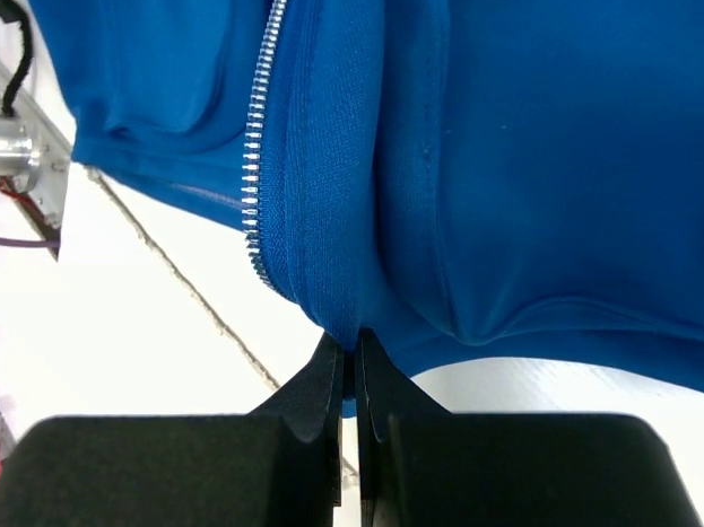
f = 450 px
How far away from the viewer does the pale silver zipper teeth at [257, 142] sit?
roughly 10.0 cm

Would the surface at [307, 169] be more than 4 cm from the camera in this shot? Answer yes or no.
yes

Which is further off, the surface at [189, 243] or the surface at [452, 225]?
the surface at [189, 243]

Which one is more distant from the lens: the surface at [672, 228] or the surface at [179, 124]?
the surface at [179, 124]

Ranking the surface at [300, 178] and the surface at [587, 163] by distance from the camera, which comes out farther?
the surface at [587, 163]

